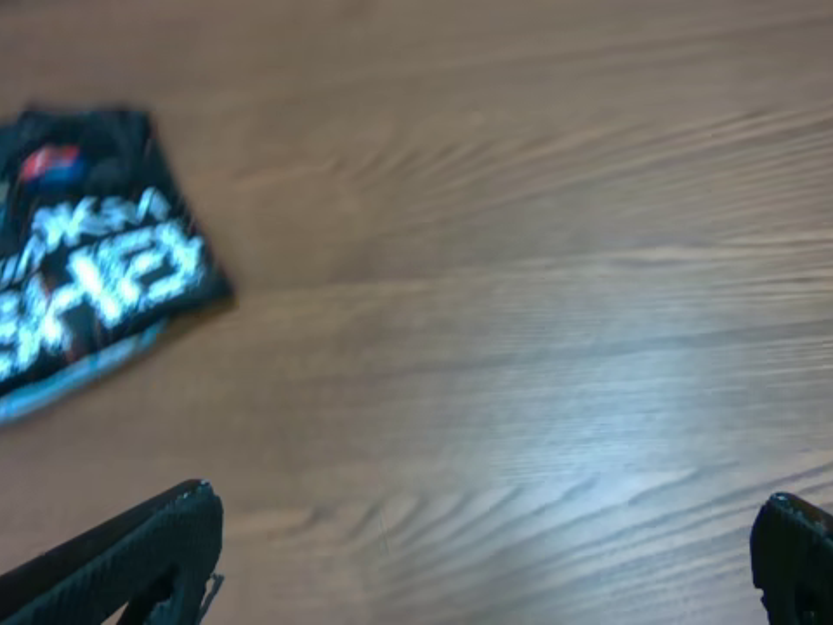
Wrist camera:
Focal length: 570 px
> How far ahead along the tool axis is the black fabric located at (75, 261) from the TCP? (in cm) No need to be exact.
27cm
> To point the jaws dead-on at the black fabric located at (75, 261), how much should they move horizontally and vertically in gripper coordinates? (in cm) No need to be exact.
27cm left and 6cm down
